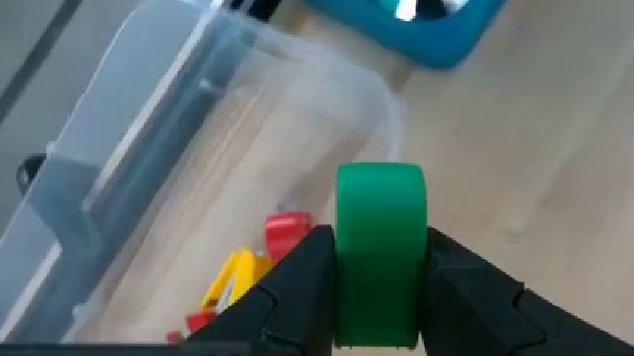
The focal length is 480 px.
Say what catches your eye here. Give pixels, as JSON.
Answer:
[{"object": "clear bin", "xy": [152, 143]}]

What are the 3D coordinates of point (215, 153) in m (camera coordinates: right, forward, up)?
(-0.059, 0.281, 0.014)

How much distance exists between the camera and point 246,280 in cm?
23.6

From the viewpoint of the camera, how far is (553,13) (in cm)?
23.3

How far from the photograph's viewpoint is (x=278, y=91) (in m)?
0.275

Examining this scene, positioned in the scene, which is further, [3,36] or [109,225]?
[3,36]

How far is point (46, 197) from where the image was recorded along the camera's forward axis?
22.7 centimetres

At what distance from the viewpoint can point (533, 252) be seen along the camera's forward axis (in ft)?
0.704

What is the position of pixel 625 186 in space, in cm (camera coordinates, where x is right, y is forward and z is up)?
(13.8, 20.7, -0.4)

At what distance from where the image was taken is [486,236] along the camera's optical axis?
0.731ft

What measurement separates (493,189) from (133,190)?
200 mm

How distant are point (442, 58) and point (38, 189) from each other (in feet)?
0.651

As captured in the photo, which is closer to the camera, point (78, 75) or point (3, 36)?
point (78, 75)

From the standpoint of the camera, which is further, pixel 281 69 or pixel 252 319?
pixel 281 69

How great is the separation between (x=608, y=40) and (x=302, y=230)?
172 millimetres

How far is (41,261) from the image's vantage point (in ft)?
0.839

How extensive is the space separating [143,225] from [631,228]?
0.841ft

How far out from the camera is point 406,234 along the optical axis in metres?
0.088
